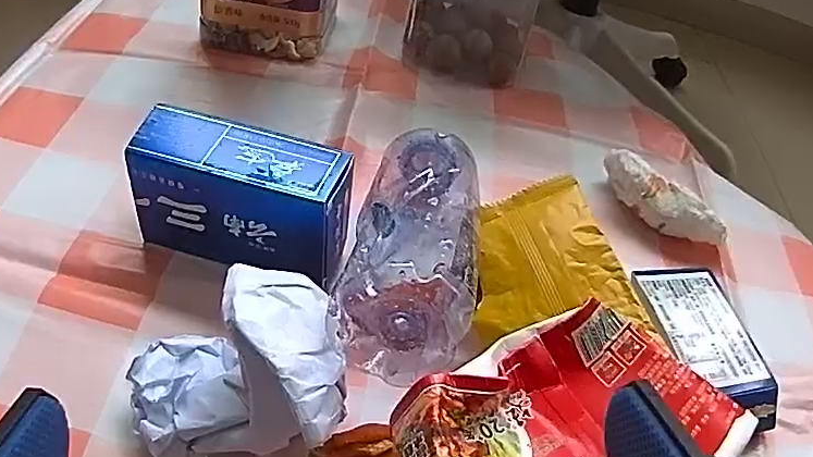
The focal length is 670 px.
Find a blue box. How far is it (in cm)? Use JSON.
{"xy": [226, 193], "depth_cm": 31.2}
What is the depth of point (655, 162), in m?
0.442
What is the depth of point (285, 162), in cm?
31.5
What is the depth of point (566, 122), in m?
0.468
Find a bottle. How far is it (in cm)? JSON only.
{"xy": [407, 286], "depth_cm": 23.8}
